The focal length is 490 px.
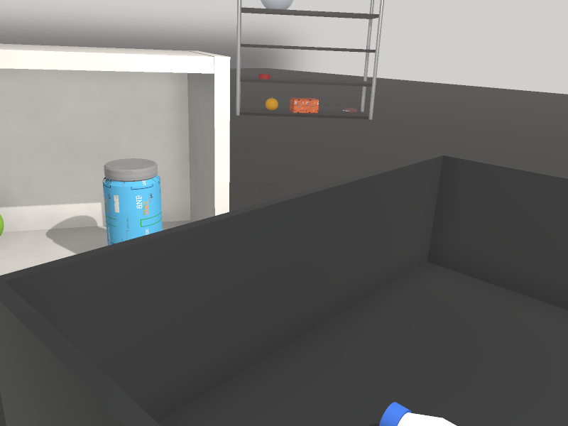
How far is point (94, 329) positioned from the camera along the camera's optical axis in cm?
34.6

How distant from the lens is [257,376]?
0.48 metres

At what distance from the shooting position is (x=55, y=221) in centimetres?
77.5

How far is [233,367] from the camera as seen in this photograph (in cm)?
47.2

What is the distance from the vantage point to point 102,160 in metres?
0.77

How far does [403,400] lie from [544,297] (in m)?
0.31

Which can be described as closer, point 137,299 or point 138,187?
point 137,299

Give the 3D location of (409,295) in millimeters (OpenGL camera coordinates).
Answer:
(166, -109, -649)

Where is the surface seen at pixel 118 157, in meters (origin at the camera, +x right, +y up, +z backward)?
(-0.262, 0.088, -0.772)

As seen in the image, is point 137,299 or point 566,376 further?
point 566,376

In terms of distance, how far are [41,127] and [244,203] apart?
0.41m

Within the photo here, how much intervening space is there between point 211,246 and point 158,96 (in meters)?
0.43

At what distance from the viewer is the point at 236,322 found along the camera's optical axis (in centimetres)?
45.7

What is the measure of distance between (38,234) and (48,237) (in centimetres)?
2.2

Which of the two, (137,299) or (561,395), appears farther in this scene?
(561,395)

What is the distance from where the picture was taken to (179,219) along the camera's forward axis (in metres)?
0.83

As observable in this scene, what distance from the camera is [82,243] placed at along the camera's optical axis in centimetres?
72.9
